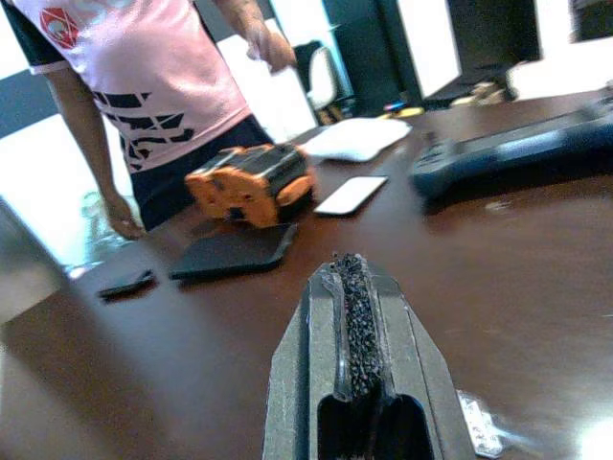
Give the depth of the pink shirt seen at (143, 76) relative to the camera. -> approx. 79.2 cm
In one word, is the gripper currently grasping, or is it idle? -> Idle
how far past the spot at (402, 217) is the spot at (369, 166), depth-wise -> approx. 15.9 cm
Based on this photo, what's the distance between the spot at (182, 95) and the pink shirt seen at (143, 76)? -> approx. 8.3 cm
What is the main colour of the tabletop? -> The tabletop is dark brown.
Does the spot at (423, 343) or the spot at (494, 154) sit farther from the camera? -> the spot at (494, 154)
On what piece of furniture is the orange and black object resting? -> On a table
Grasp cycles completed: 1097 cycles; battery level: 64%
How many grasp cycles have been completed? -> 1097 cycles
